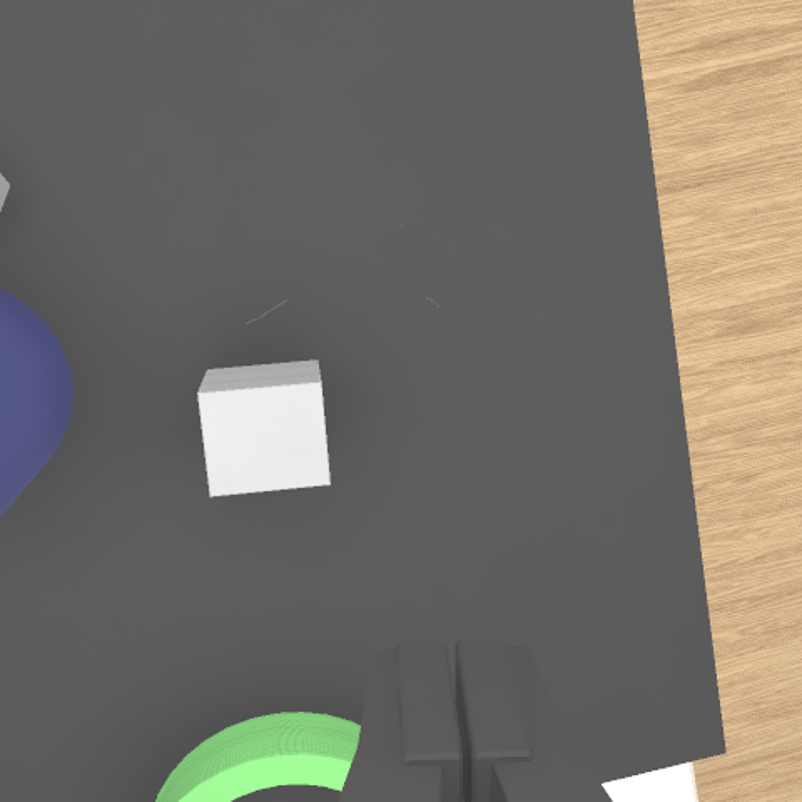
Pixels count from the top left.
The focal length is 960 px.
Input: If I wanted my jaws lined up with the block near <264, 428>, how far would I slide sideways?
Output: 3.9cm left.
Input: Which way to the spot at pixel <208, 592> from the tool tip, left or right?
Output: Left.
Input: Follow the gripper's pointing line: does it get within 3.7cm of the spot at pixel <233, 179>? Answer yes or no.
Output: No.
